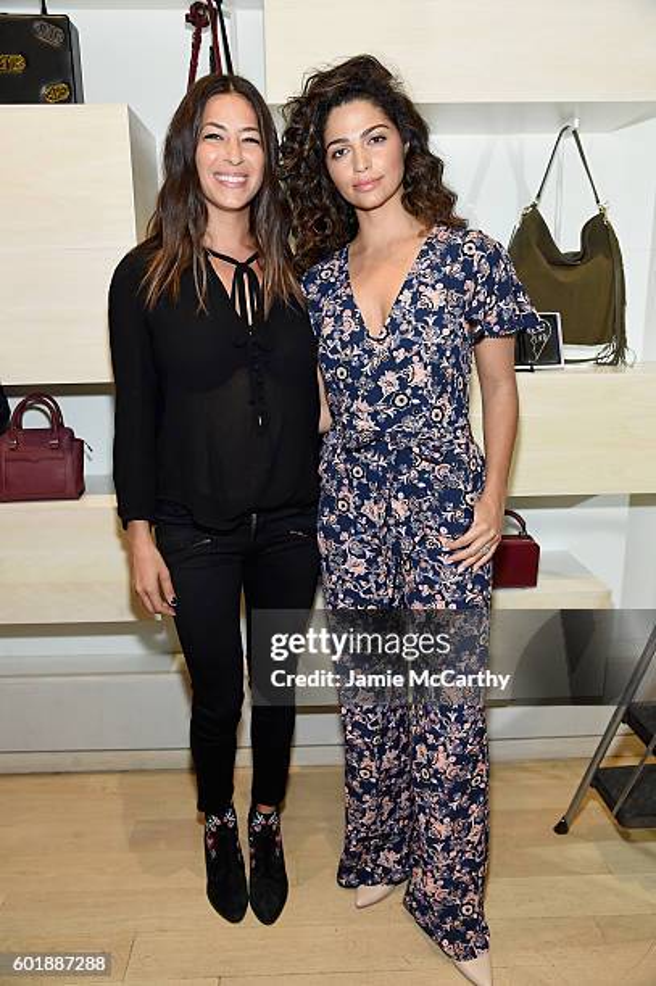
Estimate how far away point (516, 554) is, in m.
2.574
